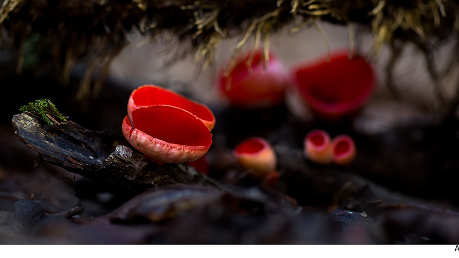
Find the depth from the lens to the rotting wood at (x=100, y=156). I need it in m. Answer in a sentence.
The z-distance from the camera to the rotting wood at (x=100, y=156) is 0.156 meters.
